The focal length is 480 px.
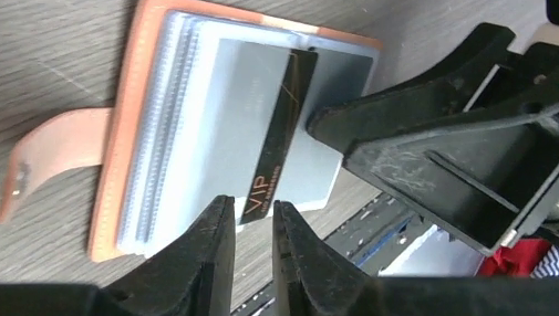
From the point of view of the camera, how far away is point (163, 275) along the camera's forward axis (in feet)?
0.273

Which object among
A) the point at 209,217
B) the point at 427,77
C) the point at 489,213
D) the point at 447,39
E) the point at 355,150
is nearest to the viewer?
the point at 209,217

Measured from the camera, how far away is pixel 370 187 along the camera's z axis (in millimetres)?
355

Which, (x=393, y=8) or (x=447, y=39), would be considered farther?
(x=447, y=39)

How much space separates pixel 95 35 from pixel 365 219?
27.5cm

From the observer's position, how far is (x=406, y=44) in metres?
0.300

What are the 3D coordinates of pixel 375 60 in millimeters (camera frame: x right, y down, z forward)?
(52, -54, 262)

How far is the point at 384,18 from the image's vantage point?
26.8 centimetres

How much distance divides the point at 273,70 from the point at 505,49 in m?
0.140

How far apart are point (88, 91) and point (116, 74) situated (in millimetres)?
11

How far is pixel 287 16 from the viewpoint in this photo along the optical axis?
0.679ft

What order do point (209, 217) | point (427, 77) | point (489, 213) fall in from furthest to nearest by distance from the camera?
1. point (427, 77)
2. point (489, 213)
3. point (209, 217)

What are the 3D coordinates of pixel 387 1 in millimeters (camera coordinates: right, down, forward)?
(59, -86, 263)

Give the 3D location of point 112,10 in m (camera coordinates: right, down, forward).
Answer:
(-0.052, -0.046, 0.146)

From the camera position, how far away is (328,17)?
0.230 m

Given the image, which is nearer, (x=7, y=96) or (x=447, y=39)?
(x=7, y=96)

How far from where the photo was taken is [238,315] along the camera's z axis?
293 millimetres

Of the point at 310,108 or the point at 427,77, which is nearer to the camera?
the point at 310,108

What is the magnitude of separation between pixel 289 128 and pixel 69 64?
0.107 m

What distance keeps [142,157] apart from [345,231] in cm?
21.5

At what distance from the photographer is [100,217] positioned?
0.175 m

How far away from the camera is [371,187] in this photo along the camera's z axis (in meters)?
0.357

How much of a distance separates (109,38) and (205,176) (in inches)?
2.65
